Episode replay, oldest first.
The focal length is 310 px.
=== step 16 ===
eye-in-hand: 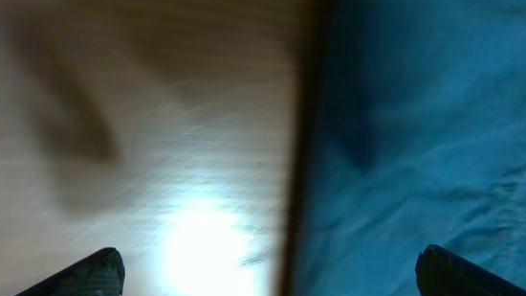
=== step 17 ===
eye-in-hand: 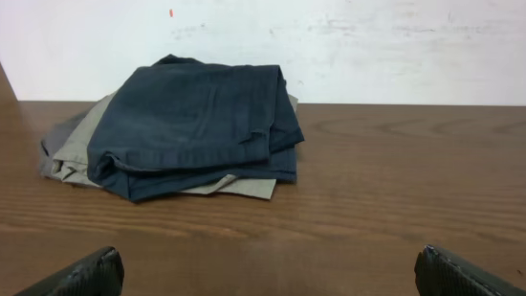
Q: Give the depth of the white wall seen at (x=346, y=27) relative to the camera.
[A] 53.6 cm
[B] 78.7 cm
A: [A] 53.6 cm
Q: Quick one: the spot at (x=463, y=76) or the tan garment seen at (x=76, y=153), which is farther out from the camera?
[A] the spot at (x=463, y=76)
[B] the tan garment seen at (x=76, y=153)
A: [A] the spot at (x=463, y=76)
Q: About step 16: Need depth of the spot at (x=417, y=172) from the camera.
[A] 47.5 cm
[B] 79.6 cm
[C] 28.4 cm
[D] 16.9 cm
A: [D] 16.9 cm
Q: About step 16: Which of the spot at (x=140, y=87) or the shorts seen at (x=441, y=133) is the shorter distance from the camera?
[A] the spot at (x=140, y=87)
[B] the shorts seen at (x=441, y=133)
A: [A] the spot at (x=140, y=87)
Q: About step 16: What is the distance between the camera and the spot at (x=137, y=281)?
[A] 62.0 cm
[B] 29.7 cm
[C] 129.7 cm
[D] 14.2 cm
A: [D] 14.2 cm
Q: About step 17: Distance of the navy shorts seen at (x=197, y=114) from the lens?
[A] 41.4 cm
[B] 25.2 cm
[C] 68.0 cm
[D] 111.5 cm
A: [A] 41.4 cm
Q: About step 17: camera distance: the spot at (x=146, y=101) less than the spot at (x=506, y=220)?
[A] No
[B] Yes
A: [A] No
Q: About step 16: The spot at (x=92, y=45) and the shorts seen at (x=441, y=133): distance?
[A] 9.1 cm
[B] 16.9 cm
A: [B] 16.9 cm
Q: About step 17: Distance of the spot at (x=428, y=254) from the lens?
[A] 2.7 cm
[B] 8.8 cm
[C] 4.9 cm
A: [B] 8.8 cm
